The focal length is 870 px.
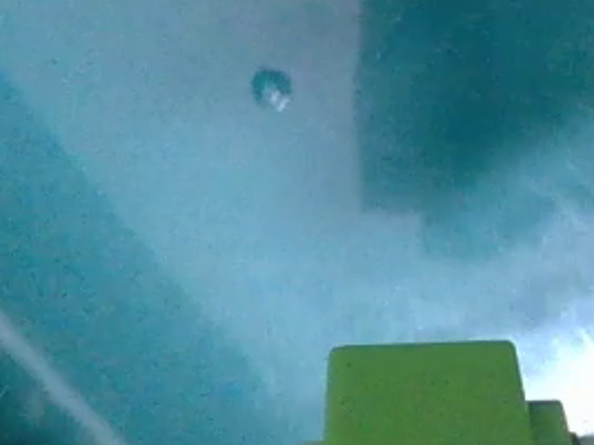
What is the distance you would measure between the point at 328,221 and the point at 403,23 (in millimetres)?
33

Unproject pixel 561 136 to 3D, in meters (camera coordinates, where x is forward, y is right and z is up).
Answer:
(0.121, 0.038, 0.012)

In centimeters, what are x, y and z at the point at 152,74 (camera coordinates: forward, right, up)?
(13.4, -2.1, 2.2)

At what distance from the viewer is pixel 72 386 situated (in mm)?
161

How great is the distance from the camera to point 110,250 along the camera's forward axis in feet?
0.488

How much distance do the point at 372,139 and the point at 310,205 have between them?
15mm

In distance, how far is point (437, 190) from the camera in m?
0.129

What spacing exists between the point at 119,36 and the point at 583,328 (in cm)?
8.3

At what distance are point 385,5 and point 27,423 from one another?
9.5 cm

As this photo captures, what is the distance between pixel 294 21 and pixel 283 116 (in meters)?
0.015

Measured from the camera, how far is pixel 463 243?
13.2 centimetres

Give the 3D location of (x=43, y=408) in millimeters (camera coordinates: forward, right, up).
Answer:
(162, -43, -32)

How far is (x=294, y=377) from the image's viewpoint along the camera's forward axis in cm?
15.0

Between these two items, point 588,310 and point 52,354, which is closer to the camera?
point 588,310

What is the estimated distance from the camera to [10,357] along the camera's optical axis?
0.160 metres

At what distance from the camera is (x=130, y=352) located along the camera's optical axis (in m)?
0.156

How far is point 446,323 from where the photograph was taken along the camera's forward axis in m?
0.138

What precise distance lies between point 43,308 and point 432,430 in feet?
0.309

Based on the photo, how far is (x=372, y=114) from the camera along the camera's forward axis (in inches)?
5.01

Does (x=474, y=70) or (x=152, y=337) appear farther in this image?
(x=152, y=337)
